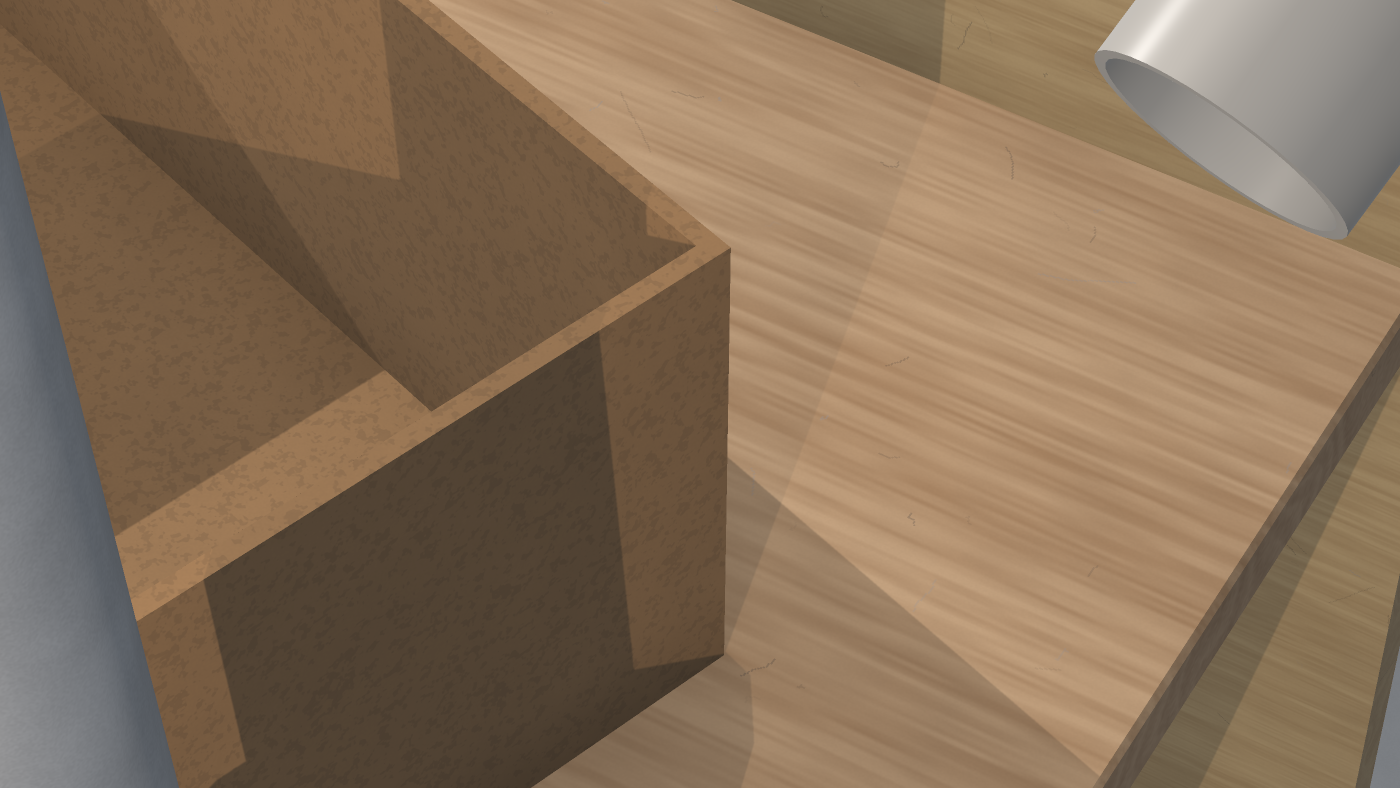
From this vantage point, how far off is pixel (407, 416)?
~125.2 centimeters.

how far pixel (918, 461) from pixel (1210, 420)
~9.1 centimeters.

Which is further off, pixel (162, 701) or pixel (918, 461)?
Pixel (918, 461).

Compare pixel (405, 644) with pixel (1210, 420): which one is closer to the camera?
Pixel (405, 644).

